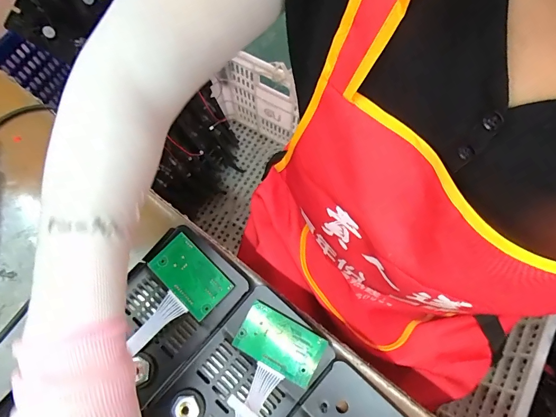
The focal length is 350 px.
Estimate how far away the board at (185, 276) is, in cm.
33.3
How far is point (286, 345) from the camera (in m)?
0.313
